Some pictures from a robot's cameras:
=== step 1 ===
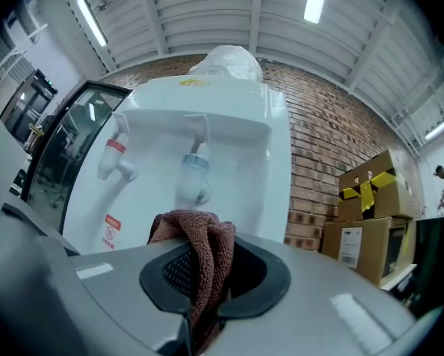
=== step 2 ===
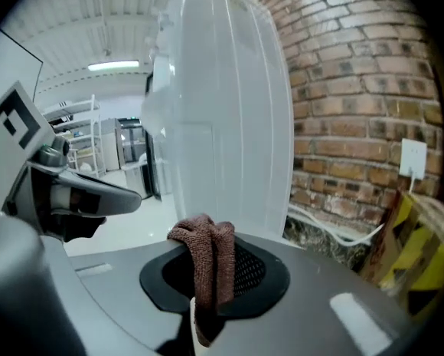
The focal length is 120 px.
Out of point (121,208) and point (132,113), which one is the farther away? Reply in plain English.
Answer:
Point (132,113) is the farther one.
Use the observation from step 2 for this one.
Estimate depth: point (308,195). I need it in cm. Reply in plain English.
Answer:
Somewhere near 37.5 cm.
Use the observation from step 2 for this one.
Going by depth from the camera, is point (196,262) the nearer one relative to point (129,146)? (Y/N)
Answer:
Y
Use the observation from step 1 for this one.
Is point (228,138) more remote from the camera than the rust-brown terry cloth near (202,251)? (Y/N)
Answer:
Y
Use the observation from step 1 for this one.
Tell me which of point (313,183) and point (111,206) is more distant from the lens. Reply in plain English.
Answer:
My answer is point (313,183).
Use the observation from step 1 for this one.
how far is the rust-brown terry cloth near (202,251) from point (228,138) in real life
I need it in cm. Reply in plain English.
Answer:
Around 13.5 cm.
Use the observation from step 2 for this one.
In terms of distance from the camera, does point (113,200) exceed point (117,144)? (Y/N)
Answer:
N
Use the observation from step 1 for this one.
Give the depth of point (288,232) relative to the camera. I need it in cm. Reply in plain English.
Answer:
Approximately 46.3 cm.
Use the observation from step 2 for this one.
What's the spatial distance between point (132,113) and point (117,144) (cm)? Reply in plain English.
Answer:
The distance is about 121.0 cm.
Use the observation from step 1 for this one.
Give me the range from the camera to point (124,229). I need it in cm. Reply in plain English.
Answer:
11.5 cm, roughly.
